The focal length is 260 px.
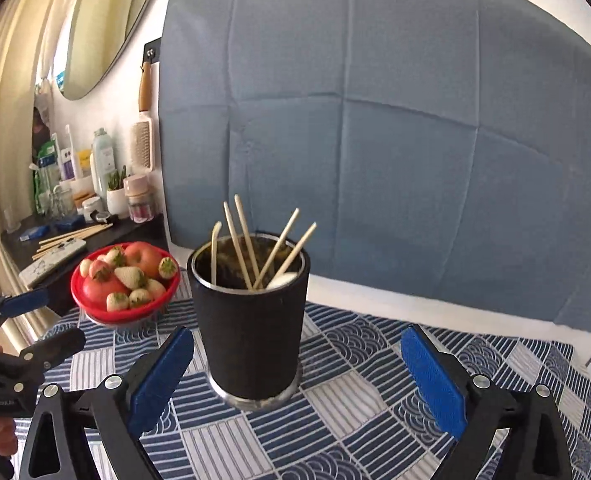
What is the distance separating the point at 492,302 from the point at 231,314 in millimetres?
464

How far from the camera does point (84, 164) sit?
52.2 centimetres

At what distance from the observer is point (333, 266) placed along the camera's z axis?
455mm

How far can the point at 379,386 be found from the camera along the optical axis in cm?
26.8

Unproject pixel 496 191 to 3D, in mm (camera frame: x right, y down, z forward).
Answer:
(309, -81, 302)

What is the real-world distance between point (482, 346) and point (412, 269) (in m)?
0.185

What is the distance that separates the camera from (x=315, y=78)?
1.088 feet

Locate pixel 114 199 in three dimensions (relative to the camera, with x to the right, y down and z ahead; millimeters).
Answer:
(-415, -100, 483)

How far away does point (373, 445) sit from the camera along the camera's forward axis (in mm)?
196

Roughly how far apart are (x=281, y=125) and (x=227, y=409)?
399mm

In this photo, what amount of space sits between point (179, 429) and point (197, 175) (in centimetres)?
43.1

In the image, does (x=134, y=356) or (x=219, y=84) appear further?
(x=219, y=84)

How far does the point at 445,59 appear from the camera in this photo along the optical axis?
256 mm

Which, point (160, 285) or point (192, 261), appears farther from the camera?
point (160, 285)

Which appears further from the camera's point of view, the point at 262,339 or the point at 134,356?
the point at 134,356

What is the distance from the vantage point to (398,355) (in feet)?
1.029

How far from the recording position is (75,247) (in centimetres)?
36.1

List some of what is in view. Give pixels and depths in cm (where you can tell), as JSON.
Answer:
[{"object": "creased blue-grey cloth backdrop", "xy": [399, 145], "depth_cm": 33.4}, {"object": "blue-and-white patterned tablecloth", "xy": [337, 429], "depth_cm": 21.7}, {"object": "black utensil holder", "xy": [252, 324], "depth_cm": 18.6}, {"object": "pale yellow spoon", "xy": [214, 249], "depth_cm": 23.6}, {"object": "white rounded spoon", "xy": [283, 278]}]
